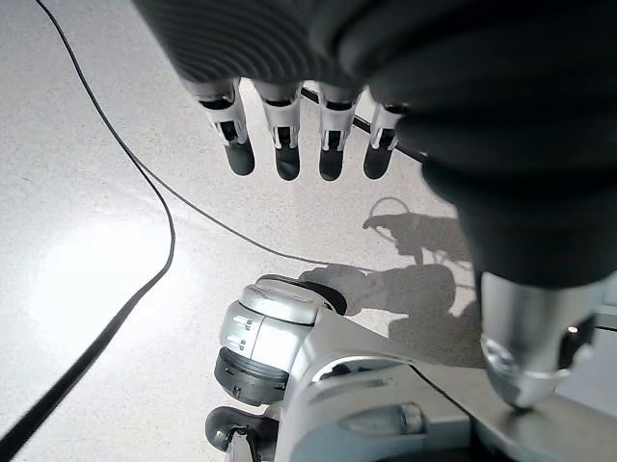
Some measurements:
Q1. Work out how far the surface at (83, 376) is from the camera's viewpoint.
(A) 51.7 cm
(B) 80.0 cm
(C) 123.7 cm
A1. A

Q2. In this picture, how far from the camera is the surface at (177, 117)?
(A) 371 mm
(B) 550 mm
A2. B

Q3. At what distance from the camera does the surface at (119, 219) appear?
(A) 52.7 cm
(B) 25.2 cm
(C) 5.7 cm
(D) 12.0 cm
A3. A

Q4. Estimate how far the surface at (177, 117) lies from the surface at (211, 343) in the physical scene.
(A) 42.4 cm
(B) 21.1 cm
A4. A

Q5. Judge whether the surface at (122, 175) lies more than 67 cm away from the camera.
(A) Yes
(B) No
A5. B

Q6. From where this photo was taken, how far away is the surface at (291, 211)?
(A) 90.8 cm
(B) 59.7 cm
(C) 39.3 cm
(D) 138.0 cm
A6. B

